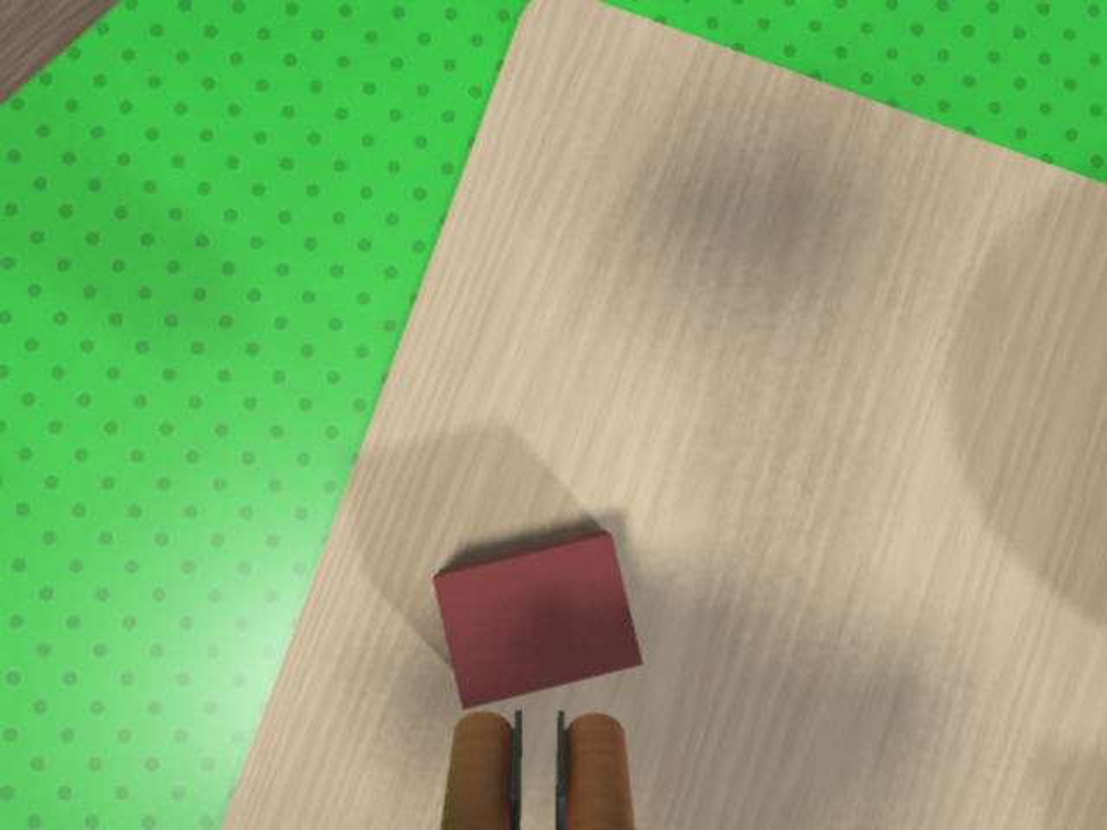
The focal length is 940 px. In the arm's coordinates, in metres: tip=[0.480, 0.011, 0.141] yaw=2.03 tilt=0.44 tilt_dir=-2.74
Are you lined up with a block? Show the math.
Block: pixel (537, 618)
Spot straight below the gripper: (534, 691)
Gap right in the image ≈ 0.000 m
Gap up in the image ≈ 0.016 m
Image right, in the arm's axes = (cos(yaw), sin(yaw)) = (cos(2.03), sin(2.03)) = (-0.443, 0.896)
Image up, in the arm's axes = (-sin(yaw), cos(yaw)) = (-0.896, -0.443)
Move = gap right · image right + gap up · image up = 0.000 · (-0.443, 0.896) + 0.016 · (-0.896, -0.443) = (-0.014, -0.007) m
Goal = tip + move = (0.480, 0.011) + (-0.014, -0.007) = (0.466, 0.004) m
Length of the move = √((-0.014)² + (-0.007)²) = 0.016 m
Lined up (within 0.02 m)? 0.016 < 0.02, so yes
